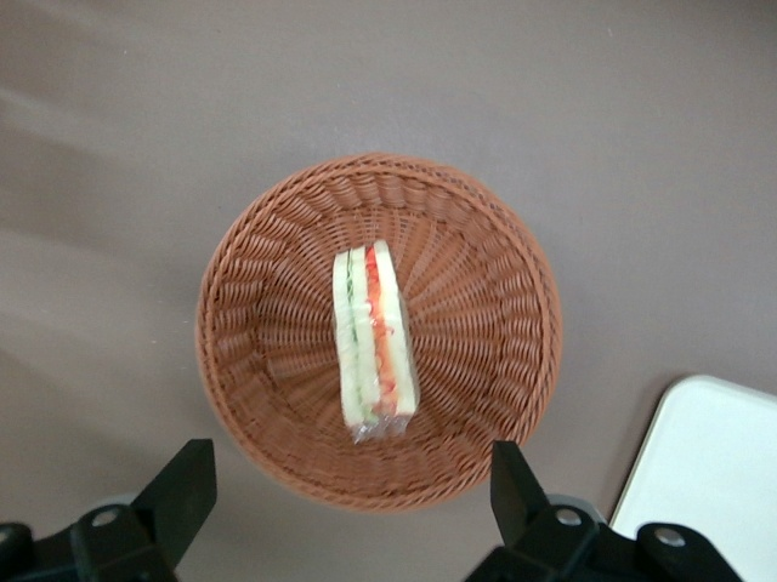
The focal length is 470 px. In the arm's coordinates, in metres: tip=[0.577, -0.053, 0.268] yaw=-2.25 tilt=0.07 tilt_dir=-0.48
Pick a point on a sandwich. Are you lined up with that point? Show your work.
Sandwich: at (374, 343)
Spot straight below the gripper: (376, 349)
Gap right in the picture ~ -0.001 m
Gap up in the picture ~ 0.003 m
Picture right, in the arm's axes = (cos(yaw), sin(yaw)) = (cos(-2.25), sin(-2.25)) = (-0.628, -0.778)
Picture up, in the arm's axes = (-sin(yaw), cos(yaw)) = (0.778, -0.628)
Move = gap right * picture right + gap up * picture up = -0.001 * (-0.628, -0.778) + 0.003 * (0.778, -0.628) = (0.003, -0.001) m
Target = tip + move = (0.577, -0.053) + (0.003, -0.001) = (0.580, -0.054) m
Distance to move = sqrt(0.003**2 + (-0.001)**2) = 0.003 m
Lined up (within 0.02 m)? 0.003 < 0.02, so yes
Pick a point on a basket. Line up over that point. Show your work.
Basket: at (486, 315)
Spot straight below the gripper: (376, 349)
Gap right in the picture ~ 0.094 m
Gap up in the picture ~ 0.010 m
Picture right, in the arm's axes = (cos(yaw), sin(yaw)) = (cos(-2.25), sin(-2.25)) = (-0.628, -0.778)
Picture up, in the arm's axes = (-sin(yaw), cos(yaw)) = (0.778, -0.628)
Move = gap right * picture right + gap up * picture up = 0.094 * (-0.628, -0.778) + 0.010 * (0.778, -0.628) = (-0.051, -0.079) m
Target = tip + move = (0.577, -0.053) + (-0.051, -0.079) = (0.526, -0.132) m
Distance to move = sqrt((-0.051)**2 + (-0.079)**2) = 0.094 m
Lined up already (within 0.02 m)? 0.094 >= 0.02, so no
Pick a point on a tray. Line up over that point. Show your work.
Tray: at (716, 474)
Spot straight below the gripper: (376, 349)
Gap right in the picture ~ 0.316 m
Gap up in the picture ~ -0.146 m
Picture right, in the arm's axes = (cos(yaw), sin(yaw)) = (cos(-2.25), sin(-2.25)) = (-0.628, -0.778)
Picture up, in the arm's axes = (-sin(yaw), cos(yaw)) = (0.778, -0.628)
Move = gap right * picture right + gap up * picture up = 0.316 * (-0.628, -0.778) + (-0.146) * (0.778, -0.628) = (-0.312, -0.154) m
Target = tip + move = (0.577, -0.053) + (-0.312, -0.154) = (0.265, -0.207) m
Distance to move = sqrt((-0.312)**2 + (-0.154)**2) = 0.348 m
Lined up already (within 0.02 m)? 0.348 >= 0.02, so no
